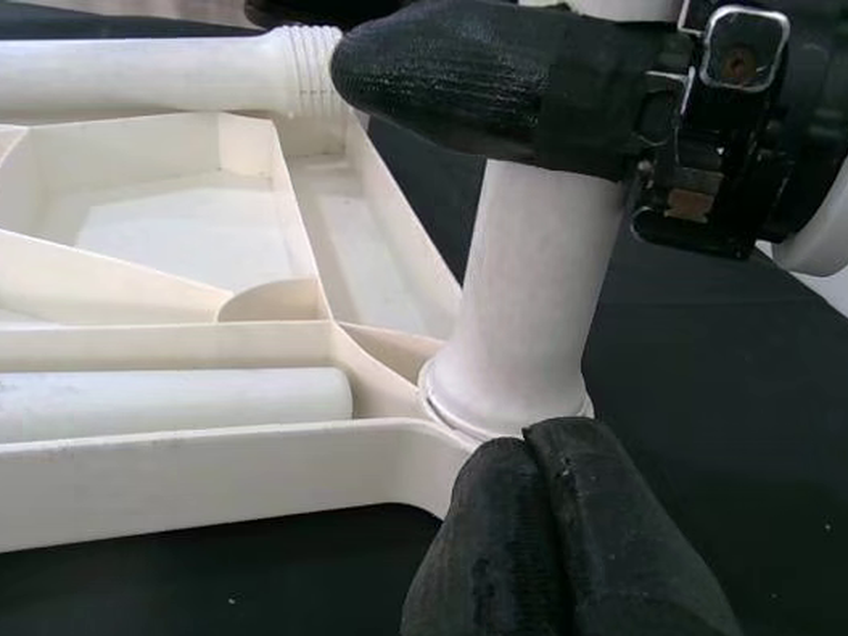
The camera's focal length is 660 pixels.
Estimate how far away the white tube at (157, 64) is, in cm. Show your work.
Physical size ≈ 3.5 cm
Edges: (157, 39), (157, 110)
Apparent size = 110 − 39 = 71 px
Depth = focal length × physical size / apparent size = 660 × 3.5 / 71 = 32.5 cm
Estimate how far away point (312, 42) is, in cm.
32.8
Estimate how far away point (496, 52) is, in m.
0.112
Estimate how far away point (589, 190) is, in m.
0.135
